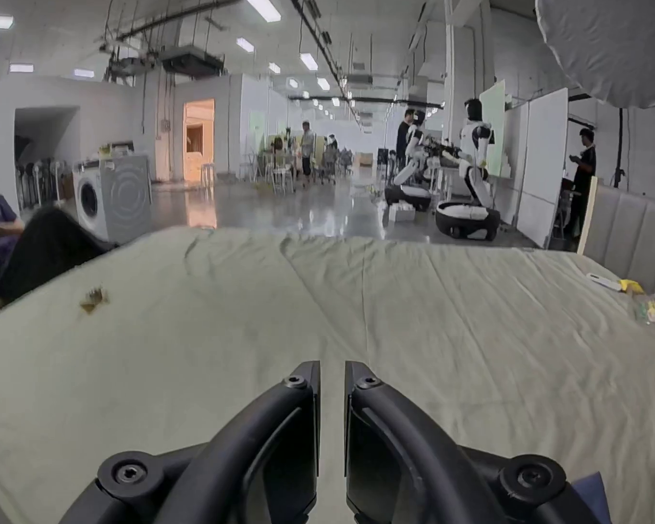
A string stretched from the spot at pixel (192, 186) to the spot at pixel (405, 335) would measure 256.7 inches.
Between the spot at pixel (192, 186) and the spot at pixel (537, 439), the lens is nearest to the spot at pixel (537, 439).
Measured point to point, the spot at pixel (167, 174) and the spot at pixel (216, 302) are 299.8 inches apart.
